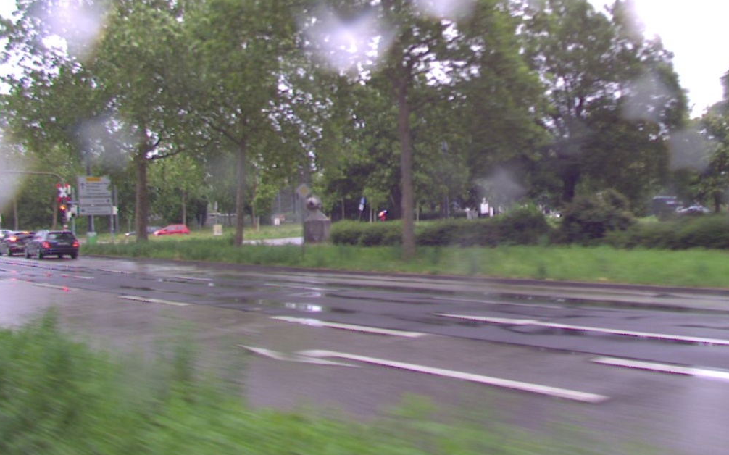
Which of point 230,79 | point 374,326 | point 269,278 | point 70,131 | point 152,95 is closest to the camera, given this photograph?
point 374,326

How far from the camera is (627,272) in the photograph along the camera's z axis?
15540 millimetres

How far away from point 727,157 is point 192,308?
49.6m

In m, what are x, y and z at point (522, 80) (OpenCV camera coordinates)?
(4.58, -4.15, 20.40)

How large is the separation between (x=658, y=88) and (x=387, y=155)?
25800 mm

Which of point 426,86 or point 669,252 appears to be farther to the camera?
point 426,86

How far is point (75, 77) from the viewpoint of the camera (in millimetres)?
43105

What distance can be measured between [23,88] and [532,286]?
108 feet

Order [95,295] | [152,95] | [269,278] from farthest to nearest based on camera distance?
1. [152,95]
2. [269,278]
3. [95,295]

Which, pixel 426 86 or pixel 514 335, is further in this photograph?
pixel 426 86

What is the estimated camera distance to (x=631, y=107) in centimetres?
2861

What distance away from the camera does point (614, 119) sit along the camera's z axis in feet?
98.3

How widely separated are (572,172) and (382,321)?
63.4ft

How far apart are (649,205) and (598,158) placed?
15.1 ft

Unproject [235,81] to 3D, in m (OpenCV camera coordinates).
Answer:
(-4.09, -4.64, 24.55)

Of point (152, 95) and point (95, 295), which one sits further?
point (152, 95)

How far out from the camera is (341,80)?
26.6 metres

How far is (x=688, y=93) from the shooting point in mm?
32465

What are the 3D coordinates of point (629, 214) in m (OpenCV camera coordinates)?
(10.44, -0.52, 27.33)

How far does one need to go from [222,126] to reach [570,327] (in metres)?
33.2

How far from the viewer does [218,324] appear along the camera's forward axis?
1156 centimetres

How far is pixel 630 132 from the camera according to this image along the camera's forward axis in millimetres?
28470

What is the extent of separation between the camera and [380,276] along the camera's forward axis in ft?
69.5
